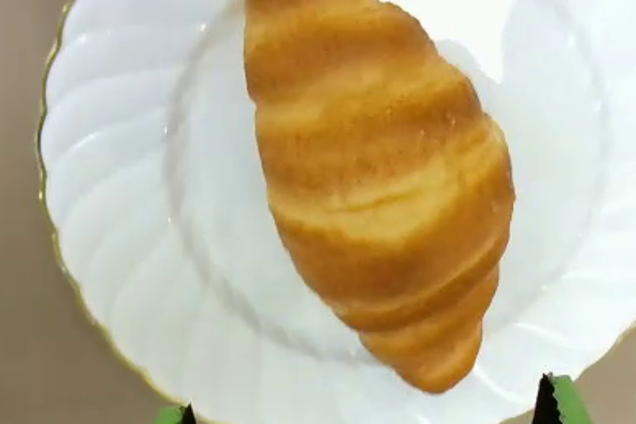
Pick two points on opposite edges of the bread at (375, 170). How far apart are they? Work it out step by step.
Actual size ≈ 6.7 cm
Endpoints: (266, 191), (506, 146)
Apparent size = √((506 − 266)² + (191 − 146)²) = 244 px
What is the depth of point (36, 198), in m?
0.188
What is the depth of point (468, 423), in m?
0.228
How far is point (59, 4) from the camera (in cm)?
16.0
